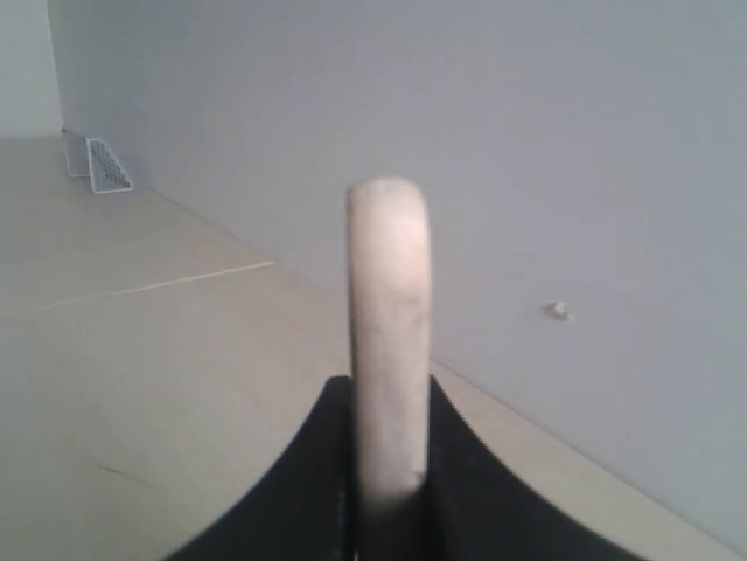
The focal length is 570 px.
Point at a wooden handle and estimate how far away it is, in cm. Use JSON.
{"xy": [388, 216], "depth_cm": 7.6}
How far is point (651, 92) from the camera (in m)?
0.420
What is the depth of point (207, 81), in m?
1.024
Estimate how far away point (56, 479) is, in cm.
46.9
